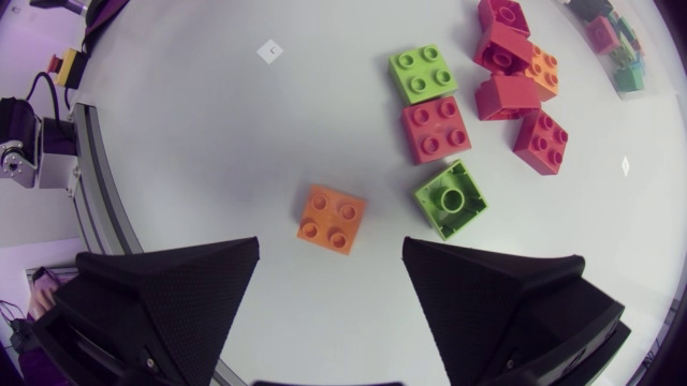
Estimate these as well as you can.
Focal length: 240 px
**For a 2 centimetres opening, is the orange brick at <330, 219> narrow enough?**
no

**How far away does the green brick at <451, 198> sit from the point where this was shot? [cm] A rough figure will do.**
The camera is 12 centimetres from the green brick at <451, 198>.

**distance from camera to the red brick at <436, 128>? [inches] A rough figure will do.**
Roughly 5 inches from the viewpoint.

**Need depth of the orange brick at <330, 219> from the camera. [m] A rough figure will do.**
Roughly 0.13 metres.

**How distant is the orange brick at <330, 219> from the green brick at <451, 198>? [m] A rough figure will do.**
It's about 0.07 metres.

